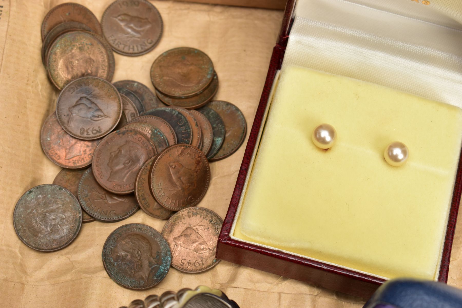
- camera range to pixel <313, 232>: 158 mm
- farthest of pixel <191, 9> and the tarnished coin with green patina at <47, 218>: Pixel <191, 9>
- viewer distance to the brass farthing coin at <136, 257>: 176 mm
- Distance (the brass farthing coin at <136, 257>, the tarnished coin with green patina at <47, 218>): 29 mm
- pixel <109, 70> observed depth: 203 mm
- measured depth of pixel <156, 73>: 201 mm
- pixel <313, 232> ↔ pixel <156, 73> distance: 78 mm
